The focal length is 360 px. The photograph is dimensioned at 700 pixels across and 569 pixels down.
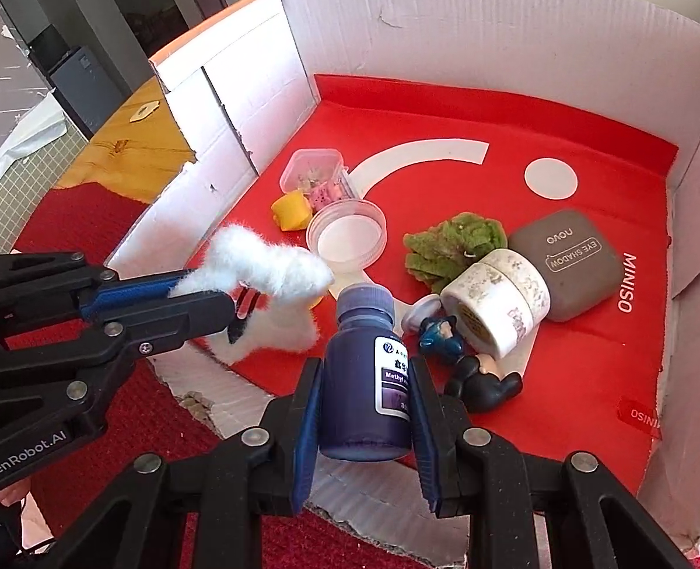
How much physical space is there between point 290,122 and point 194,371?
189mm

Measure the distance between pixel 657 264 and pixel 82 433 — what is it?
0.251m

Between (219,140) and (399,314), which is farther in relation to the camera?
(219,140)

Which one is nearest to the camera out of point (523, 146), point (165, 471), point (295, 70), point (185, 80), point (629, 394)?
point (165, 471)

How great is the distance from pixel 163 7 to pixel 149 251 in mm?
4111

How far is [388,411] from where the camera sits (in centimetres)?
9.5

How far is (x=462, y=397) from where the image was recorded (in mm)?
120

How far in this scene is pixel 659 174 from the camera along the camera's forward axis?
0.151 metres

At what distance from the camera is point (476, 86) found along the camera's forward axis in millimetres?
189

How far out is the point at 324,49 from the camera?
0.711 feet

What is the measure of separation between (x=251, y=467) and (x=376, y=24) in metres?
0.238

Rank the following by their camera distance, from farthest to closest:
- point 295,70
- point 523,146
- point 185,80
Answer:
point 295,70
point 523,146
point 185,80

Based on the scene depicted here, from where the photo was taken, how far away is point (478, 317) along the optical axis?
11.7 cm

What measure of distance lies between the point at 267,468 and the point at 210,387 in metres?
0.077

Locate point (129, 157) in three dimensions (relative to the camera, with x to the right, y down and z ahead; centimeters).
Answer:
(-25.3, -14.3, 33.8)

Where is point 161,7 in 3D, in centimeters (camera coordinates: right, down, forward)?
(-199.8, -285.1, 251.9)

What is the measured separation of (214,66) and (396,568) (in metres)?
0.268

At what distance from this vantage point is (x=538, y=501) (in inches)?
2.38

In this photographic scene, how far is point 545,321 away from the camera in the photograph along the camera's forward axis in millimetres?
140

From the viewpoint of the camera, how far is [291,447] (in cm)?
7.6

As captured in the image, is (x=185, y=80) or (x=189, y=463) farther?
(x=185, y=80)

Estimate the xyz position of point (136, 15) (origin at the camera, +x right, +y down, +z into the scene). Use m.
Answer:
(-2.308, -2.814, 2.493)

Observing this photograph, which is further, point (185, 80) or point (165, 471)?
point (185, 80)
